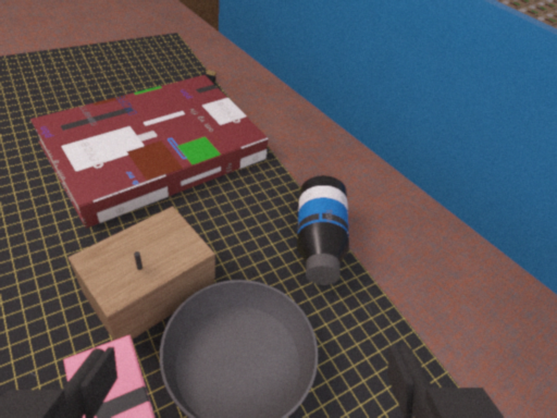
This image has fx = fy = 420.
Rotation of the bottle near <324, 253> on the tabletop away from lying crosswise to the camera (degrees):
86
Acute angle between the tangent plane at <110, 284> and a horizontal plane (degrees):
0
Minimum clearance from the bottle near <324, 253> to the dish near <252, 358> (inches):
1.3
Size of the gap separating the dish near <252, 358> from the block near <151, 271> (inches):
0.4
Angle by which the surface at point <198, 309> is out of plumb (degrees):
19
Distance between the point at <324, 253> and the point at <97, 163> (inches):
9.4
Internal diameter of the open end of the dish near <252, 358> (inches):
4.4
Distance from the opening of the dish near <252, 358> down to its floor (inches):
1.1
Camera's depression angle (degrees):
48
